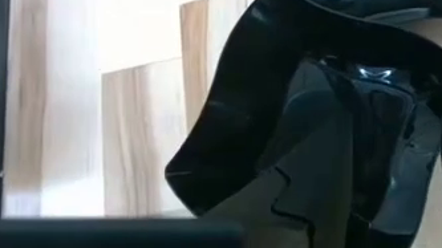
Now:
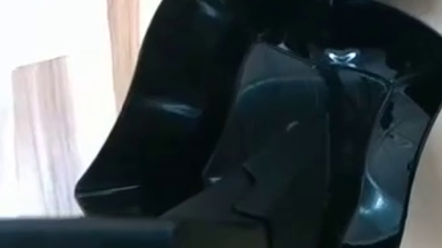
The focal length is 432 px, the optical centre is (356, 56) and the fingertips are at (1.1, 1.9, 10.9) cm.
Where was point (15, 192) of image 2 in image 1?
[102, 179]
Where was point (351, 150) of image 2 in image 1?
[380, 155]
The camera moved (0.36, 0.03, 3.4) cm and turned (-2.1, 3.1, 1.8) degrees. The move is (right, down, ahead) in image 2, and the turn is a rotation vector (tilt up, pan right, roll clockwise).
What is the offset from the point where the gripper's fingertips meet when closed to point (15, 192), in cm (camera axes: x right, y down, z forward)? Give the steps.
Same point in image 1: (102, 179)
Lens distortion: small
With the camera's turn undone = (102, 179) rotated by (2.1, -3.1, -1.8) degrees = (76, 174)
Disparity in x = 76 − 15 = 61 px
Pixels from centre = 76 − 356 = -280 px
Depth = (focal length × move right − pixels from centre × move ahead) ÷ disparity = (432 × 0.36 − (-280) × 3.4) ÷ 61 = (155.52 − (-952)) ÷ 61 = 1107.52 ÷ 61 = 18.2 cm
Right of the camera ≈ -14.6 cm
Down from the camera ≈ 5.8 cm
From the fingertips = (right, down, depth) − fingertips = (-14.6, 5.8, 18.2) − (1.1, 1.9, 10.9) = (-15.7, 3.9, 7.3) cm
Between the fingers? no
